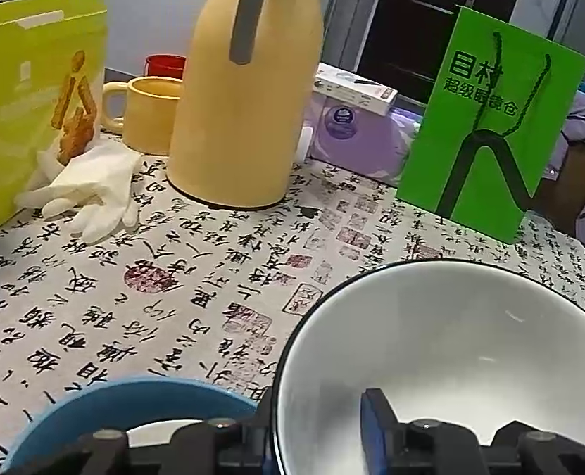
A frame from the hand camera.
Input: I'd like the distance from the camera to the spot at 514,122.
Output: 61.0 cm
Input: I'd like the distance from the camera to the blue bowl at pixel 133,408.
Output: 24.5 cm
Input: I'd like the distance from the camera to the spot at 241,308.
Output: 42.4 cm
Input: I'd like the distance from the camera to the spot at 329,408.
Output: 13.9 cm
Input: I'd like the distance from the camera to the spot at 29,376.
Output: 30.9 cm
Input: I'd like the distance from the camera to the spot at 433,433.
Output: 9.9 cm
